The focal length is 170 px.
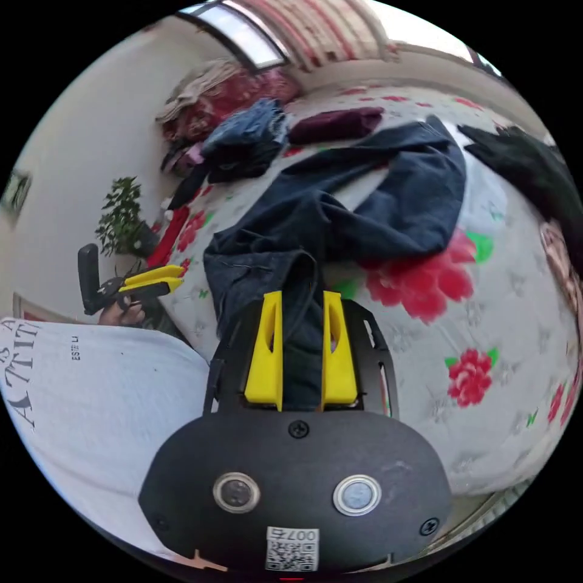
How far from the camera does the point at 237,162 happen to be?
0.493m

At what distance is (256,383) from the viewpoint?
0.065 metres

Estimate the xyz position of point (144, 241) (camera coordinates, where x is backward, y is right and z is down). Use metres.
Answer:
(-0.657, -0.771, -0.300)

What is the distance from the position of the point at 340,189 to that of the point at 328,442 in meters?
0.383

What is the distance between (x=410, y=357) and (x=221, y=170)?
0.798 meters

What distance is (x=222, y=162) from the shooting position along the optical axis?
1.643 feet

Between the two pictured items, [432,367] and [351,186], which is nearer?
[432,367]

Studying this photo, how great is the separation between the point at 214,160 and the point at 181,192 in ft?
1.385

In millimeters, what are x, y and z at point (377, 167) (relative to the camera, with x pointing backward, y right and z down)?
(-278, 182, -285)

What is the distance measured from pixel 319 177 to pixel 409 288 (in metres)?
0.309

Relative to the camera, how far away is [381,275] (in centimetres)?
21.6

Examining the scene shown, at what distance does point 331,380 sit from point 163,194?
5.022ft

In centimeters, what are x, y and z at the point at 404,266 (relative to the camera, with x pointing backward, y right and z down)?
(-20.6, 15.3, -4.6)

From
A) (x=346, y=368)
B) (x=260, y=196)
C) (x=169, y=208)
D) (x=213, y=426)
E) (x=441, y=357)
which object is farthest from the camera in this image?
(x=169, y=208)

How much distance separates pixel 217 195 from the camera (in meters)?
0.576

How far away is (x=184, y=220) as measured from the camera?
666 millimetres

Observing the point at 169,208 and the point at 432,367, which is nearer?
the point at 432,367

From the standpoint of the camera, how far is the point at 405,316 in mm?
189

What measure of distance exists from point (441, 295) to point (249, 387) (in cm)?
24.0

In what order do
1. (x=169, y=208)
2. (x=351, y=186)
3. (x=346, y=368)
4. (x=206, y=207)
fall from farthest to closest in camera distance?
(x=169, y=208)
(x=206, y=207)
(x=351, y=186)
(x=346, y=368)

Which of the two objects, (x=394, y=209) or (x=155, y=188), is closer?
(x=394, y=209)

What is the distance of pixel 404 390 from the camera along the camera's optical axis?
162 millimetres

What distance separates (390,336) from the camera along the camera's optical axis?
191 millimetres
